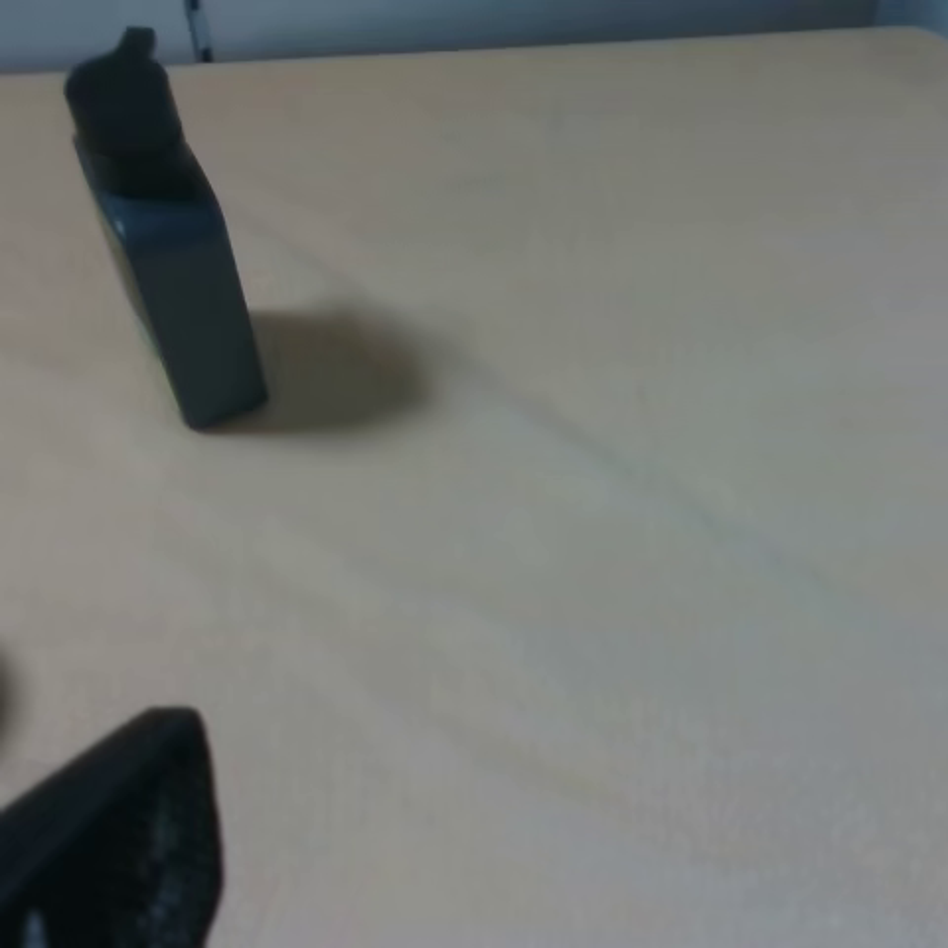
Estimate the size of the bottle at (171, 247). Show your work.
Real size ≈ 14.1 cm
Edges: (101, 55), (233, 415)
Apparent size = √((233 - 101)² + (415 - 55)²) = 383 px
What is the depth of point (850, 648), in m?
0.435
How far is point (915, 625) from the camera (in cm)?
44.4
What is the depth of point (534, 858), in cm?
37.9
